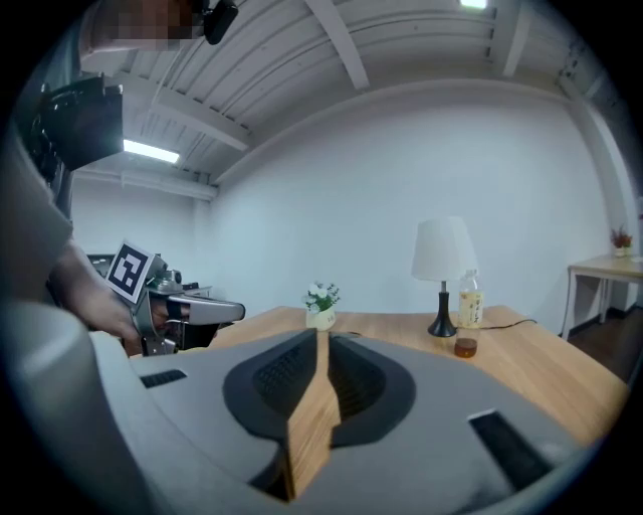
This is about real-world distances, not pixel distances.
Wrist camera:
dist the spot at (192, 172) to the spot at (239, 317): 141 inches
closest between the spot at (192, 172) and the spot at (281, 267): the spot at (281, 267)
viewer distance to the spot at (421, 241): 15 inches
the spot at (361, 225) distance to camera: 47 inches
